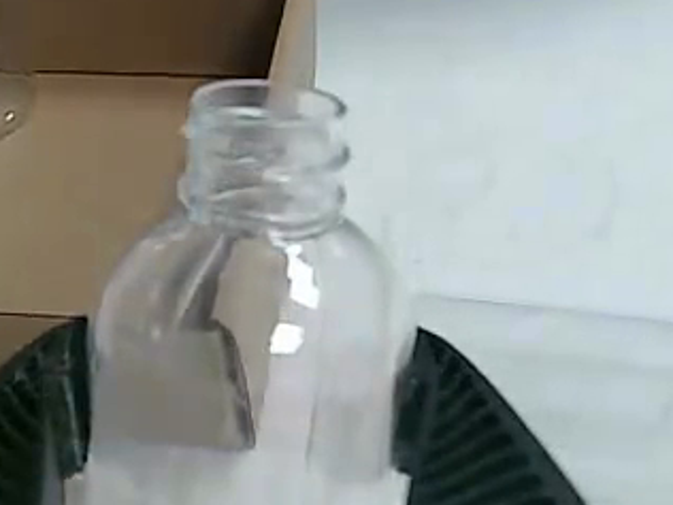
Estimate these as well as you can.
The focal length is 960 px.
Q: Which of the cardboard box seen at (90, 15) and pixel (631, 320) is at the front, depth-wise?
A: pixel (631, 320)
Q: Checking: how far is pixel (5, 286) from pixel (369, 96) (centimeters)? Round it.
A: 15 centimeters
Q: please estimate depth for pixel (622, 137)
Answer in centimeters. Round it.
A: 34 centimeters
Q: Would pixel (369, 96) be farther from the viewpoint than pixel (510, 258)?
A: yes
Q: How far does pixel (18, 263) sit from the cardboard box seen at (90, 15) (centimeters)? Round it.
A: 10 centimeters
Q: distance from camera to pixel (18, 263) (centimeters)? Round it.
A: 30 centimeters
